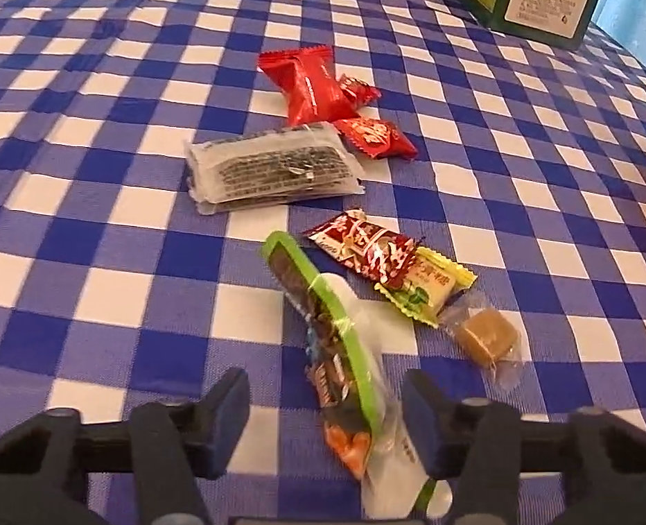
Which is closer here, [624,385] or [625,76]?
[624,385]

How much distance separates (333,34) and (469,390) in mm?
319

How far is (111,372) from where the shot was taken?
17.7cm

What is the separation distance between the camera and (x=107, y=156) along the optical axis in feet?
0.84

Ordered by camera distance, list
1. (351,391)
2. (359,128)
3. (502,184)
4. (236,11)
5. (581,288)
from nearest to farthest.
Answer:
(351,391) < (581,288) < (359,128) < (502,184) < (236,11)

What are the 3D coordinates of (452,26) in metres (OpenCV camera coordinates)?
(0.132, -0.240, 0.477)

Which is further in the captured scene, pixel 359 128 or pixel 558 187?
pixel 558 187

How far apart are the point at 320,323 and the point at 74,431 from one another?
0.10 metres

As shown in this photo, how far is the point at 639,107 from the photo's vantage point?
1.470 feet

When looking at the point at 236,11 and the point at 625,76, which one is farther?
the point at 625,76

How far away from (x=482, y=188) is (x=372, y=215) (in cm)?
7.9

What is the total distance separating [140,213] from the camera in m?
0.23

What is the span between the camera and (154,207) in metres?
0.24

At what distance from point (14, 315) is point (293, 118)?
0.18 meters

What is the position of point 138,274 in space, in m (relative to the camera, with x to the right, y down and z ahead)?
(-0.078, 0.005, 0.210)

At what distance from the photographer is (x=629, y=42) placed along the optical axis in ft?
2.53

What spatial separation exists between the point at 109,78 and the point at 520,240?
10.84 inches

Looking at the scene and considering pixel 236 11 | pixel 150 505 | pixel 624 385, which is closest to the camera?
pixel 150 505

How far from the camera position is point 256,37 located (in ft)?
1.23

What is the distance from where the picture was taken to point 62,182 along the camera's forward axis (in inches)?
9.30

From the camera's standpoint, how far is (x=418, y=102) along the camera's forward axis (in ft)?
1.16

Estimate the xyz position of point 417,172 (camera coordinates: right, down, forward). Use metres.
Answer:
(0.055, -0.052, 0.294)

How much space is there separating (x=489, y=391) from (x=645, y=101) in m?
0.46
